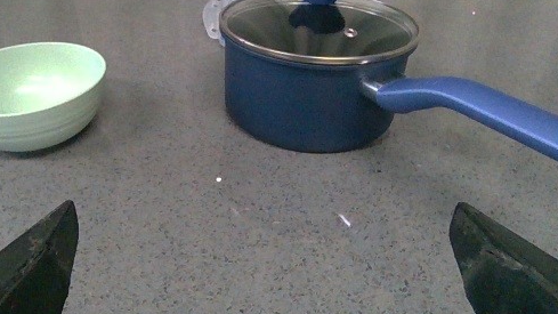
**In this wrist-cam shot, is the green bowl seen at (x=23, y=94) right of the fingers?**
No.

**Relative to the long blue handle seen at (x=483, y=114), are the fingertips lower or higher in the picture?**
Lower.

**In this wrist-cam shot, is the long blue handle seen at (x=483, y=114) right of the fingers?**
Yes.

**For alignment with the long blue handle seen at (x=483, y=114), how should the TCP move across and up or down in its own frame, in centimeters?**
right 14.6, then down 6.3

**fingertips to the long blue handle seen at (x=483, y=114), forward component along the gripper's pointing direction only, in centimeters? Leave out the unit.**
15.2

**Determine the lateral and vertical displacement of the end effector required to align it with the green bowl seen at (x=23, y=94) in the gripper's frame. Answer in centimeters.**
left 19.6, then down 13.4

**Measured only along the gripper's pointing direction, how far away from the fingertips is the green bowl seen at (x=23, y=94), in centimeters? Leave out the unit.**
30.9

